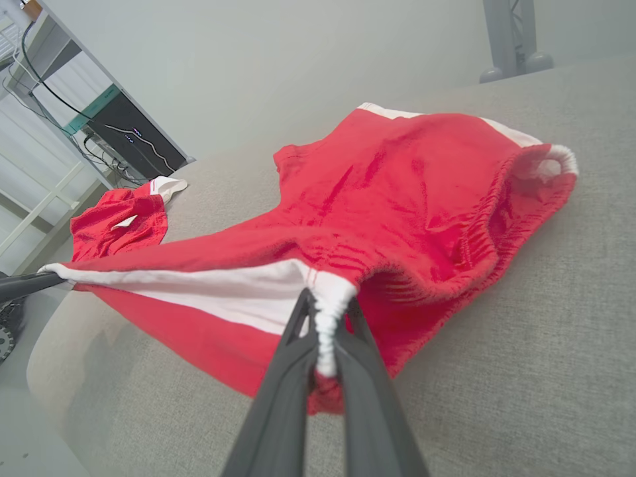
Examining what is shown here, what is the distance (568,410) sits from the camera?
13.6 cm

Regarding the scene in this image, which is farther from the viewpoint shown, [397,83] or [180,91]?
[180,91]

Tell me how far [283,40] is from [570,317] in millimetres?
708

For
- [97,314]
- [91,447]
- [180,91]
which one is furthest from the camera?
[180,91]

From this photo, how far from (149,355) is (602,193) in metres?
0.369

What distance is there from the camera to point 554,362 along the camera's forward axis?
149 mm

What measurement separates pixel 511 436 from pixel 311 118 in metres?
0.766

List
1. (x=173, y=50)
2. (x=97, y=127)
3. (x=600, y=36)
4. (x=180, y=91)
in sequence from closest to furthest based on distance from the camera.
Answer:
(x=600, y=36) < (x=173, y=50) < (x=180, y=91) < (x=97, y=127)

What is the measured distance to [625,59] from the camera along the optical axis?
0.909ft

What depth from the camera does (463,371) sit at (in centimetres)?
16.6

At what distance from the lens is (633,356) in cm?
13.6

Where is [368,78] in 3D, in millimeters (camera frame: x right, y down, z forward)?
(103, -325, 662)

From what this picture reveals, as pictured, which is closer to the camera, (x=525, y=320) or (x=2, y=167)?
(x=525, y=320)

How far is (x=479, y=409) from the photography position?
15.3cm

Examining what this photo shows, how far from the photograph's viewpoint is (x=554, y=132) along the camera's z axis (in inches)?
9.69

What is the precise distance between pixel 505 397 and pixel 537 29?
1.948ft

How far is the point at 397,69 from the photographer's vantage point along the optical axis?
2.044 feet

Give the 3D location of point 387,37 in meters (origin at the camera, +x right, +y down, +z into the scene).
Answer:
(0.125, -0.363, 0.584)

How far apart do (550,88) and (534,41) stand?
1.040 feet

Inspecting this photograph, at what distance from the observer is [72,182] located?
8.249ft

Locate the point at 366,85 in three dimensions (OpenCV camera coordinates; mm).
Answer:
(101, -316, 674)

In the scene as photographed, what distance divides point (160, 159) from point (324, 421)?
5.136ft

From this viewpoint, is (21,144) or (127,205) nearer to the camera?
(127,205)
